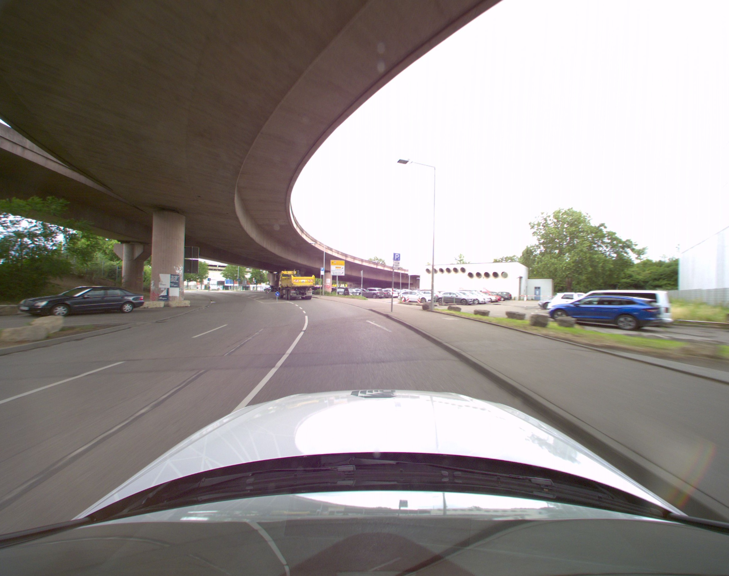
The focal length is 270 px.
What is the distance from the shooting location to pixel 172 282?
20.4 metres

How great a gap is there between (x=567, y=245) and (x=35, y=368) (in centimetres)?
6400

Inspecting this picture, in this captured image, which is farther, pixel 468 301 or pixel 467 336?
pixel 468 301

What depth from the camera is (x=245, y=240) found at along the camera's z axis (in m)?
30.1

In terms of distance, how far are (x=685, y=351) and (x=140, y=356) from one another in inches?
460

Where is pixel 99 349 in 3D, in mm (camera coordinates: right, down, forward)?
(-7359, 1697, 7418)

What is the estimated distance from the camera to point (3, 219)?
16.9m

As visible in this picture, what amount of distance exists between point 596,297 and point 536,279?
4812 centimetres

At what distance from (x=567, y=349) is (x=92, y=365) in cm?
1016

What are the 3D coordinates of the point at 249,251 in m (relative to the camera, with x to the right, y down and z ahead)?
(-16.30, -4.61, 37.05)

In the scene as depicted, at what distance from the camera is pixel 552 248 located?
178 ft

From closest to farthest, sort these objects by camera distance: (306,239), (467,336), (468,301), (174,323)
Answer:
(467,336)
(174,323)
(468,301)
(306,239)

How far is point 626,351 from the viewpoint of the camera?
18.3 feet

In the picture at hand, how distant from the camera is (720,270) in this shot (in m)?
28.3

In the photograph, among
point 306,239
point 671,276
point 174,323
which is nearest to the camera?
point 174,323

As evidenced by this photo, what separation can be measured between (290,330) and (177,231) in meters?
16.8

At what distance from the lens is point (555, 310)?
15.5 m

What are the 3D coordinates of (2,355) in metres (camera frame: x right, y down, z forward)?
(-9.11, 1.69, 6.77)

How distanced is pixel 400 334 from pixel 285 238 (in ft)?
106

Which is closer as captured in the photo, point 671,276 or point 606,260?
point 606,260

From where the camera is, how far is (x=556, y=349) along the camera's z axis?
5974mm

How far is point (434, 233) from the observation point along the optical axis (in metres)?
15.6
